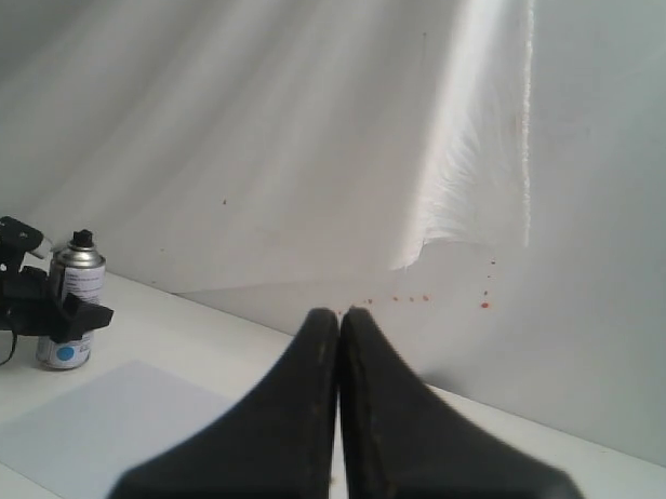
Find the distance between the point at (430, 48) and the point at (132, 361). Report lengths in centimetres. 55.4 cm.
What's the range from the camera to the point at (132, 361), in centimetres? 70.7 cm.
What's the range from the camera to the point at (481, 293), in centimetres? 72.7 cm.
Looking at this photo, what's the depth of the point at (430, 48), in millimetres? 654 mm.
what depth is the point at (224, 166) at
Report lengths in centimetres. 82.0 cm.
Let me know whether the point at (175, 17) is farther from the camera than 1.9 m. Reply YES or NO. NO.
